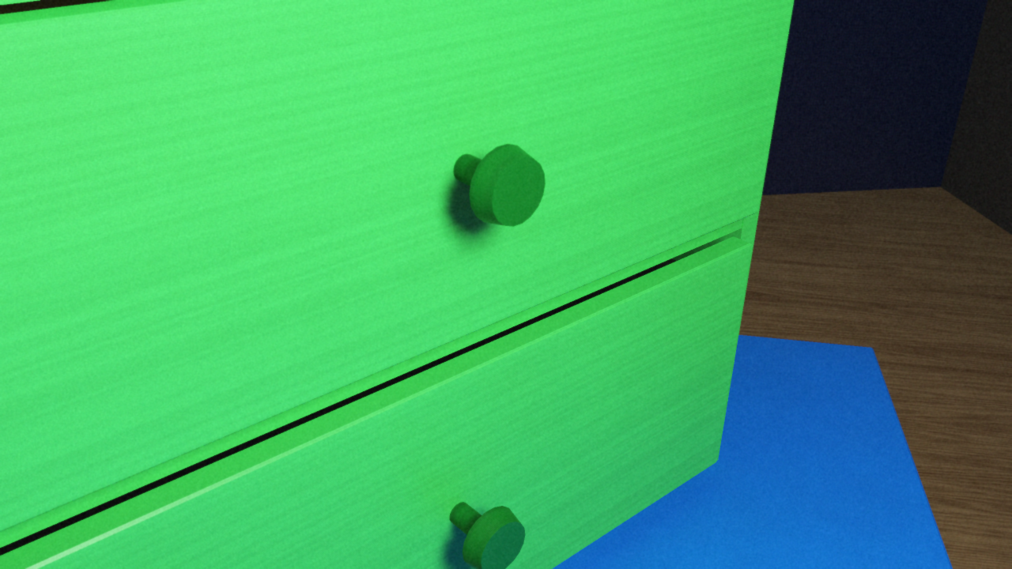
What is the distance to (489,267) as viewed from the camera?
379 millimetres

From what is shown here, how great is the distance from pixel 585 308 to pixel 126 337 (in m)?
0.210

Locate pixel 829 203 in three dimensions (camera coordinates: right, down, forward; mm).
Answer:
(994, -249, 3113)

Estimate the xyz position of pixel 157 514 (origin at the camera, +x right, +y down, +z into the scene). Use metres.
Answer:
(-0.109, 0.072, 0.317)

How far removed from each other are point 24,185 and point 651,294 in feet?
0.924

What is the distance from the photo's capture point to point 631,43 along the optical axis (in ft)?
1.271

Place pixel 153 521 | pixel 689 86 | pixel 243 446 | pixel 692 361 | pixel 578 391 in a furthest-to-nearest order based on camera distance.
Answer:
pixel 243 446 > pixel 692 361 > pixel 578 391 > pixel 689 86 > pixel 153 521

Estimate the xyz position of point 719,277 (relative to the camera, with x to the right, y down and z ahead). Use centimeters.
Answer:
(10.5, -0.3, 49.7)

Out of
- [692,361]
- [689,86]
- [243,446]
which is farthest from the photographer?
[243,446]

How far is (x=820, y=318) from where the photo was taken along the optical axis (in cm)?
246.6

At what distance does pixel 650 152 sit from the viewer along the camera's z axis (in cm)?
42.1

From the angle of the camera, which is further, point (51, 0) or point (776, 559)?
point (776, 559)

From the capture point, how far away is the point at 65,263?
266 millimetres

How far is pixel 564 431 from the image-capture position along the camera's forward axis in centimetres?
45.4

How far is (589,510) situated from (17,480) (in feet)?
0.930

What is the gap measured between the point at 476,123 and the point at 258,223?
86 mm

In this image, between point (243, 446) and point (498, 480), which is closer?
point (498, 480)

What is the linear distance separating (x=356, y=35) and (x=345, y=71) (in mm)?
11

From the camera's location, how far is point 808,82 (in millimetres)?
3002

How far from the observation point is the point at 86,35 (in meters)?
0.248

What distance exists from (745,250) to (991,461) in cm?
173.4

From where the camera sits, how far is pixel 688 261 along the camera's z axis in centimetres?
48.6

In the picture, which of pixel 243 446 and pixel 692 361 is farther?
pixel 243 446
